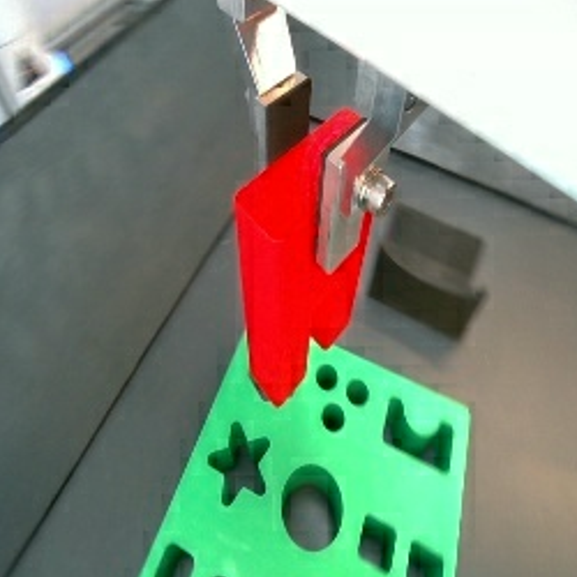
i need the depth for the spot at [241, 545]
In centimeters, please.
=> Its depth is about 29.0 centimeters.
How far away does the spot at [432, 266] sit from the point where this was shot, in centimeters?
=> About 48.2 centimeters from the camera.
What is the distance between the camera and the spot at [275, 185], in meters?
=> Close to 0.137 meters.
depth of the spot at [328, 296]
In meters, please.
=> Roughly 0.182 meters from the viewpoint.
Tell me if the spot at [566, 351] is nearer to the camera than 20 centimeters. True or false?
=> False
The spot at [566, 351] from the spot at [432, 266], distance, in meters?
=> About 0.170 meters, straight-line.
